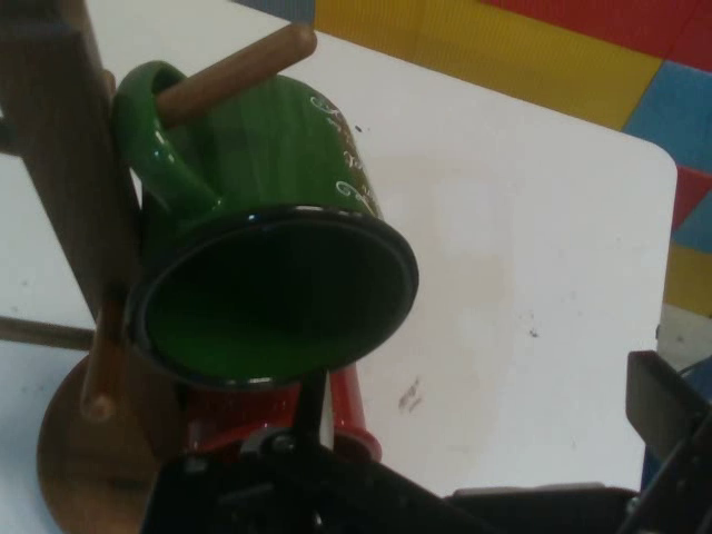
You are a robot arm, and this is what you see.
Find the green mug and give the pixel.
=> (268, 166)
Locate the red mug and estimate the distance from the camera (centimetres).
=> (239, 416), 28.9 centimetres
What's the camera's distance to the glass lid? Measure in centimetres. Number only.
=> Not visible.
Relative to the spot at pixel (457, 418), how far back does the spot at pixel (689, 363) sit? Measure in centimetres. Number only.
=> 65.7
